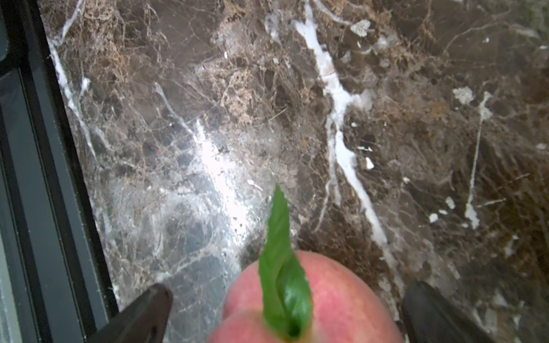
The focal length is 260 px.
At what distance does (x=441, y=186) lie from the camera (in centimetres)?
12.3

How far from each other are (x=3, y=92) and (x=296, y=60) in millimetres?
209

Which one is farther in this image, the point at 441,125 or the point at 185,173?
the point at 185,173

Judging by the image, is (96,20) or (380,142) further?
(96,20)

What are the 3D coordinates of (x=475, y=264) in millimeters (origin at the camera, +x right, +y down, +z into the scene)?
(95, 40, 119)

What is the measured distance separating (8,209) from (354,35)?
9.47 inches

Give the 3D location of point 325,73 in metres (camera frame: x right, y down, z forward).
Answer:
(0.029, -0.052, 0.139)

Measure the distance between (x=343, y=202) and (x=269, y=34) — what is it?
101 millimetres

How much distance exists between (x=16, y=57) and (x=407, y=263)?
0.277m

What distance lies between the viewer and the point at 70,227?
170mm

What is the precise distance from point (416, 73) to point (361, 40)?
0.034 metres

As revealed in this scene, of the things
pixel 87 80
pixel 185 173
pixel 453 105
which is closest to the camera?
pixel 453 105

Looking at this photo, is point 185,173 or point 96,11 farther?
point 96,11

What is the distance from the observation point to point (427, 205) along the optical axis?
12.5 centimetres

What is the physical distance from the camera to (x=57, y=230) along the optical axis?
0.171 meters

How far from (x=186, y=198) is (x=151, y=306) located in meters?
0.070

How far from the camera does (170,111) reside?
160mm

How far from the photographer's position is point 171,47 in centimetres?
16.3

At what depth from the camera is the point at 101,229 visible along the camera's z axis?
0.166 m

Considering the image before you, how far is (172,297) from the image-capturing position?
0.152 metres

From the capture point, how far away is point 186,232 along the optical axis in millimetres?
153

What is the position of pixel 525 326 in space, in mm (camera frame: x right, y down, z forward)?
(112, 64, 113)

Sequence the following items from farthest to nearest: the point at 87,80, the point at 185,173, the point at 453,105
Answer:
the point at 87,80, the point at 185,173, the point at 453,105
